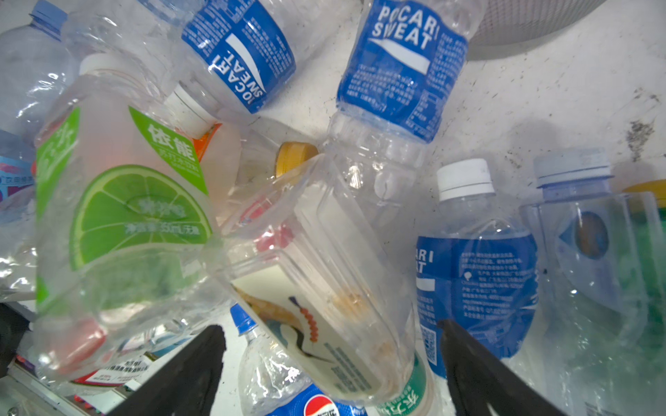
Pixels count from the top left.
Query: Can you measure pixel x=113, y=185 to the point at x=137, y=216?
Result: 0.015m
Query: Check whether the distance from the camera to the point at x=137, y=216 exceeds 0.052m. True or false?
Result: true
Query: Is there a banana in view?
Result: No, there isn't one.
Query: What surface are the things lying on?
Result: They are on a whitish surface with some dark marks.
Query: I need to know: is pixel x=112, y=63 nearer the camera than pixel x=166, y=291 is? True or false?
Result: false
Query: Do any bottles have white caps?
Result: Yes, some of the bottles have white caps.
